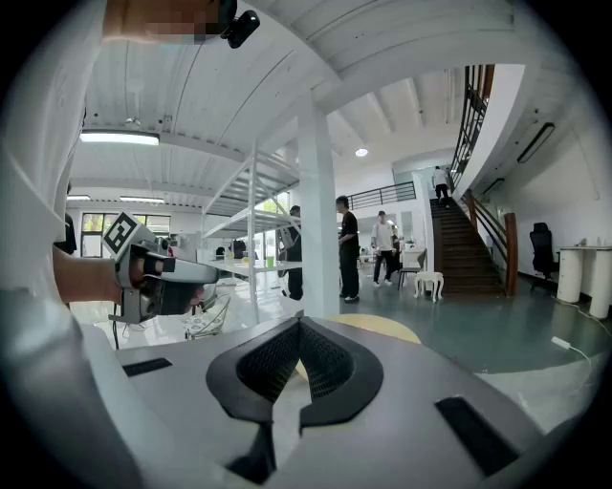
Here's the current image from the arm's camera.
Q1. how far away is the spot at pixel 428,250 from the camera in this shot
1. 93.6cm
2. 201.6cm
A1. 2.

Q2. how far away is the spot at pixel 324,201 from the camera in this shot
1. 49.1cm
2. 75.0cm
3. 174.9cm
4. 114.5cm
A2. 4.

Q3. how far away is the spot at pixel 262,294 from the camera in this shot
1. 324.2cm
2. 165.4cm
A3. 2.

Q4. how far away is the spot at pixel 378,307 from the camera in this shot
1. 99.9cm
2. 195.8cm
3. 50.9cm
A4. 2.

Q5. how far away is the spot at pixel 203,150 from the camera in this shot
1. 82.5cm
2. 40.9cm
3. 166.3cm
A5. 3.

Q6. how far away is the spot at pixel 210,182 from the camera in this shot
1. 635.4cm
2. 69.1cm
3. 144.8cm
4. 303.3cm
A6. 4.

